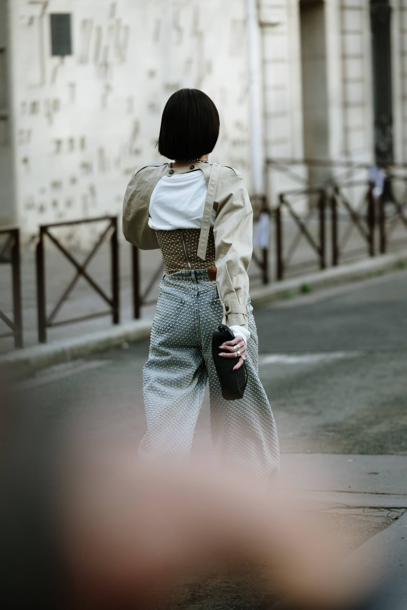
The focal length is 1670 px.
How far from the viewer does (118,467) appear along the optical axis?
780 cm

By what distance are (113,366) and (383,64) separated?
2223cm

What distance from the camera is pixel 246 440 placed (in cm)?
588

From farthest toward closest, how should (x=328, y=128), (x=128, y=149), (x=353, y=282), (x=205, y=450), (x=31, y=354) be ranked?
1. (x=328, y=128)
2. (x=128, y=149)
3. (x=353, y=282)
4. (x=31, y=354)
5. (x=205, y=450)

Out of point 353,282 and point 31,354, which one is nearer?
point 31,354

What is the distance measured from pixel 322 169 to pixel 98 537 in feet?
82.3

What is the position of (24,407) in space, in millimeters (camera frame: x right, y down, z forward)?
(-374, 215, 3502)

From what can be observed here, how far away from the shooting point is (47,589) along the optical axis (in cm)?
341

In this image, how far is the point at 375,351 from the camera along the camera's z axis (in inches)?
490

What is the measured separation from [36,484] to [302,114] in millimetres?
27620

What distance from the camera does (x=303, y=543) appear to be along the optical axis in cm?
605

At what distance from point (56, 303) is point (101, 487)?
27.2ft

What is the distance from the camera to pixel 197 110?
552cm

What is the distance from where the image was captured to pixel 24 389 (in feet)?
16.5

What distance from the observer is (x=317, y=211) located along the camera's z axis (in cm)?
2770

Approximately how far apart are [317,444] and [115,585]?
347 cm

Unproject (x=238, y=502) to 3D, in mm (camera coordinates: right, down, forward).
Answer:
(130, 734, 6231)

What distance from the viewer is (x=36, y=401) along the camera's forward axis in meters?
7.38

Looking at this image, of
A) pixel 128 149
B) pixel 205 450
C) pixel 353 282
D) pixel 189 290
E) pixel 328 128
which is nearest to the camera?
pixel 189 290

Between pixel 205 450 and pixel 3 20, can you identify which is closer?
pixel 205 450

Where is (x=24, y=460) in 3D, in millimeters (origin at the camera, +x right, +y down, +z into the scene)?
(-368, 321, 3443)

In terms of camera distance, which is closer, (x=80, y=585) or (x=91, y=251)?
(x=80, y=585)

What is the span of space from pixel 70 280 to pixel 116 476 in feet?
30.7
